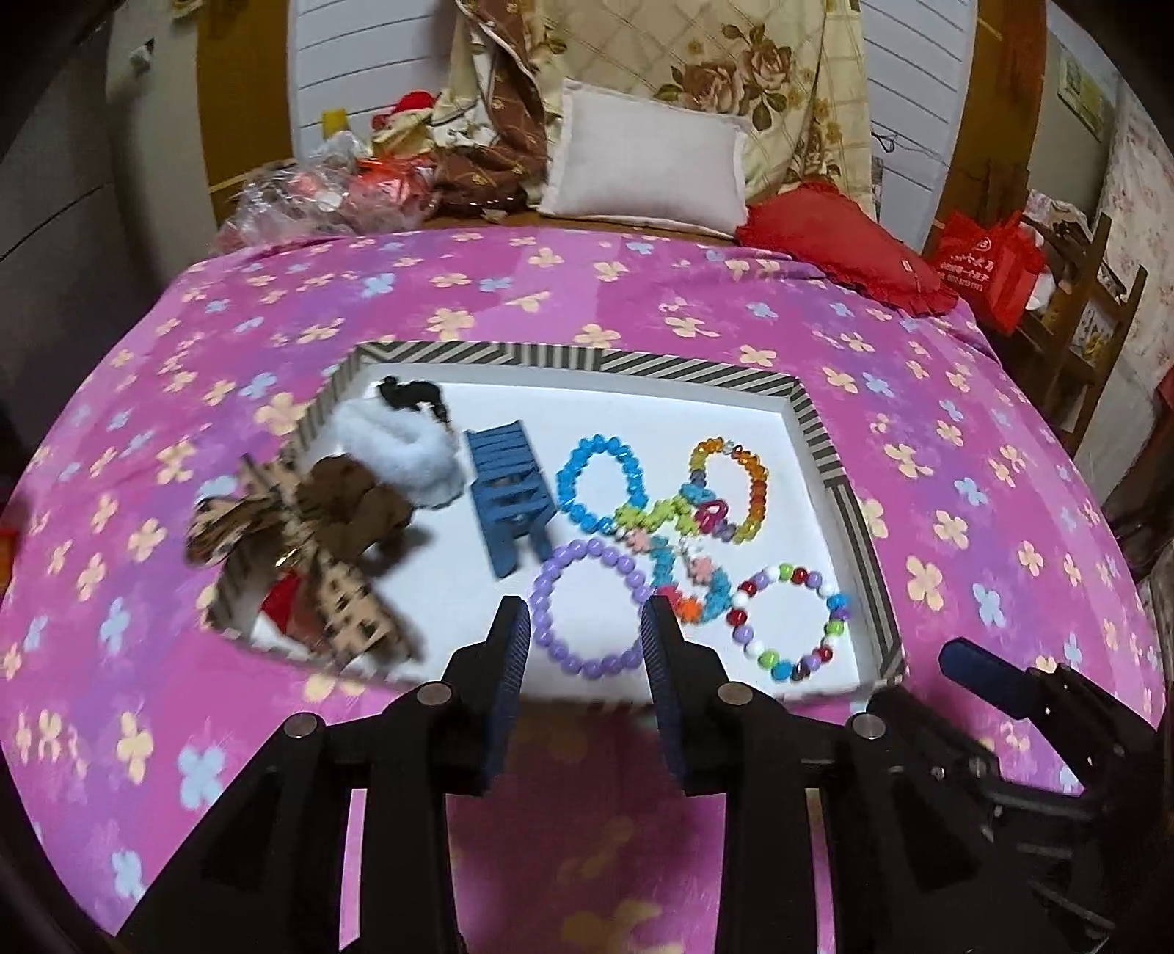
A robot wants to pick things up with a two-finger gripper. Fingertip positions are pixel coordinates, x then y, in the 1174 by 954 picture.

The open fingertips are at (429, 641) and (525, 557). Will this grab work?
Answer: No

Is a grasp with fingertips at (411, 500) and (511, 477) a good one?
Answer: No

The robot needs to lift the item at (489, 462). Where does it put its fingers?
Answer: [[456, 522], [560, 495]]

